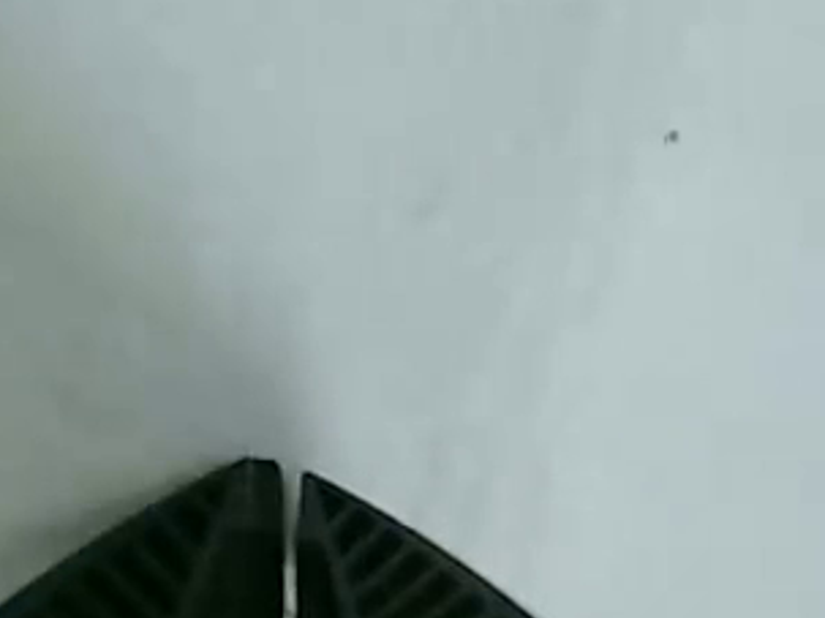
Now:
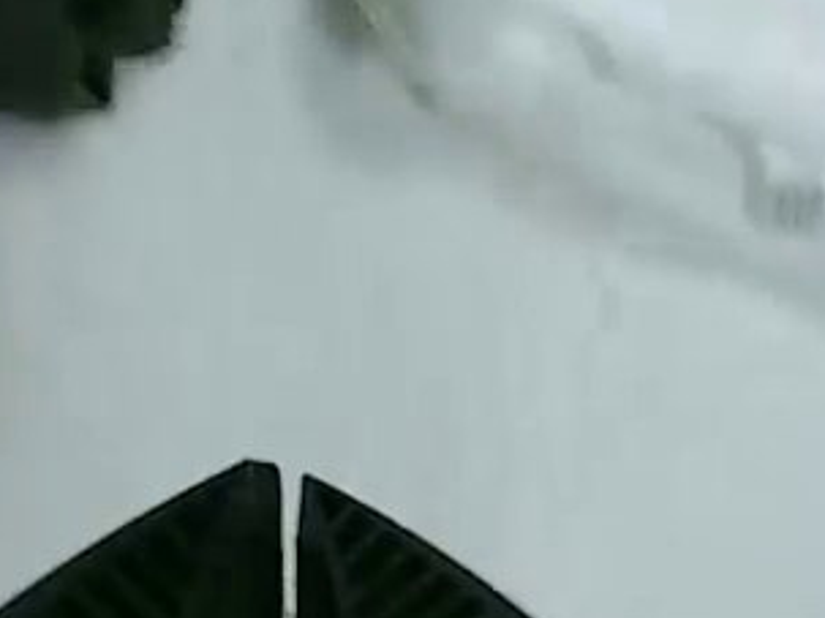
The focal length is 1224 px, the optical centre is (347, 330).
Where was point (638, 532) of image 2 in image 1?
out of view
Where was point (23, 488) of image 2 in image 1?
out of view
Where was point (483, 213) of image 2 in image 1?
out of view
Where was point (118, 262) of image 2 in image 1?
out of view
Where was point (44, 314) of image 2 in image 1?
out of view
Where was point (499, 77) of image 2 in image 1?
out of view
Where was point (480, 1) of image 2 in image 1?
out of view
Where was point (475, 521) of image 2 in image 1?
out of view
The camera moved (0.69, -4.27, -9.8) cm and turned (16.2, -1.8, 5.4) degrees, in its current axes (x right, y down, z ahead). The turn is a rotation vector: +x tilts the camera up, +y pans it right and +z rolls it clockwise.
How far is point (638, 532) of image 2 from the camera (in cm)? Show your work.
In image 1: out of view, so can't triangulate
Depth ~ 23.2 cm
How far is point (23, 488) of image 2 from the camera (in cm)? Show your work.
In image 1: out of view, so can't triangulate
Depth ~ 21.2 cm
